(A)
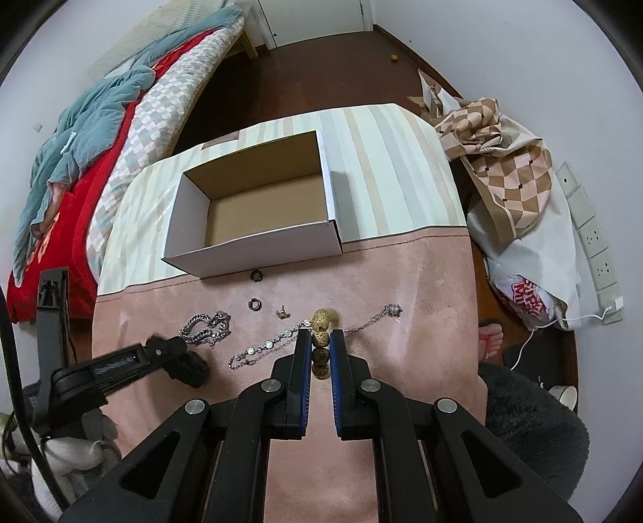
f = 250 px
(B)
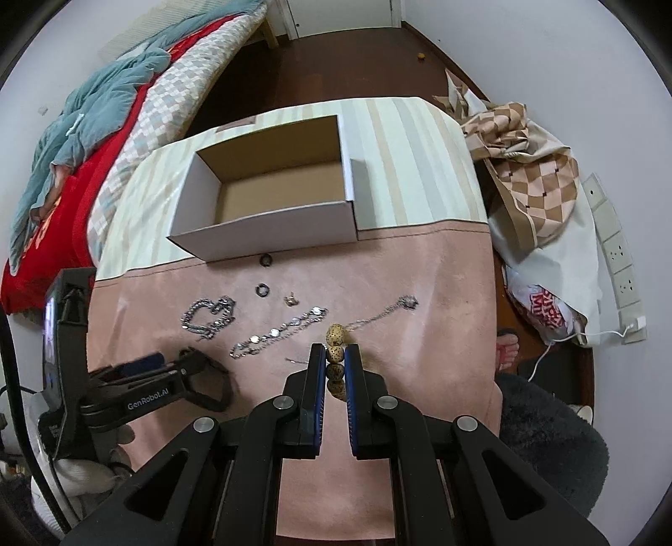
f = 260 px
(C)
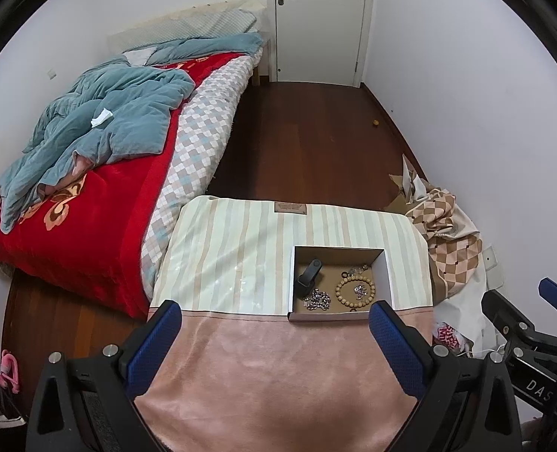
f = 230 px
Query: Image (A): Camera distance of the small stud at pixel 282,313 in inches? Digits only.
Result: 9.8
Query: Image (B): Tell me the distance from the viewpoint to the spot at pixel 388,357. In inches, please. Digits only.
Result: 8.6
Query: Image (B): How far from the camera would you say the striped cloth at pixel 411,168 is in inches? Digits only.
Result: 10.7
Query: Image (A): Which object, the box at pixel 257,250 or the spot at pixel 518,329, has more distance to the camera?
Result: spot at pixel 518,329
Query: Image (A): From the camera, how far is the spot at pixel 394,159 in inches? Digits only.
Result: 11.1
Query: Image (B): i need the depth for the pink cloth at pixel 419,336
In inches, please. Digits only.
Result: 8.6
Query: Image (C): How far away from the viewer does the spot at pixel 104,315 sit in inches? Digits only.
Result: 30.4
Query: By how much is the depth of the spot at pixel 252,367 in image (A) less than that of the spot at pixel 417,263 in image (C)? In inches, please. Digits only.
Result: 8.3
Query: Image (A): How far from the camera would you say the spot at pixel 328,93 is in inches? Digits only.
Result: 40.8
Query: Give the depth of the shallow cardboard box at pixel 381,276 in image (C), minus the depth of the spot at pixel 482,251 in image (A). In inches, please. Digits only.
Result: -9.3
